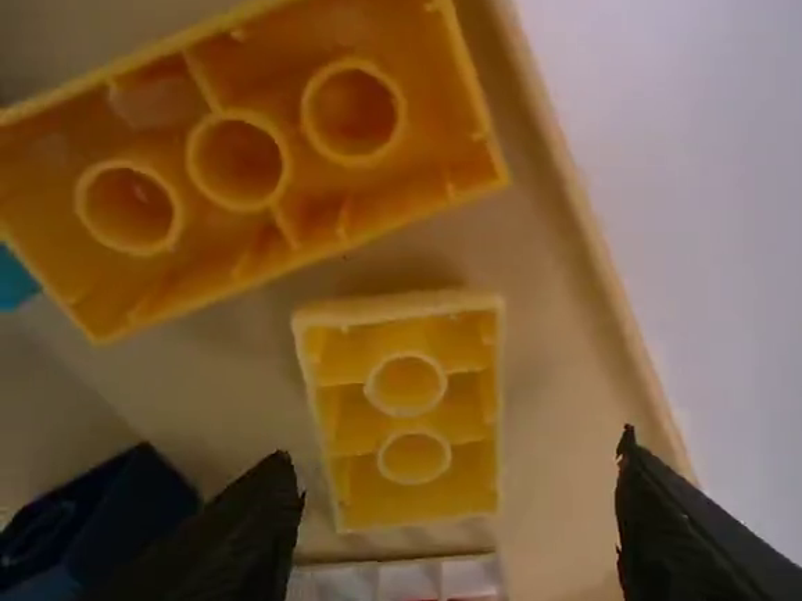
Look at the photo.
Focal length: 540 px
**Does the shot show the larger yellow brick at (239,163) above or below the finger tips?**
Above.

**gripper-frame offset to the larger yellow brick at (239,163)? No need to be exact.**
Left: 0.03 m, up: 0.05 m, forward: 0.01 m.

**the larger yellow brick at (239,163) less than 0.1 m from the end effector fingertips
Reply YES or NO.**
YES.

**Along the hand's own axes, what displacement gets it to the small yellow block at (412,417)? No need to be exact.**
Left: 0.01 m, up: 0.01 m, forward: 0.00 m.

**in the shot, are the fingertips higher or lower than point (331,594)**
Higher.

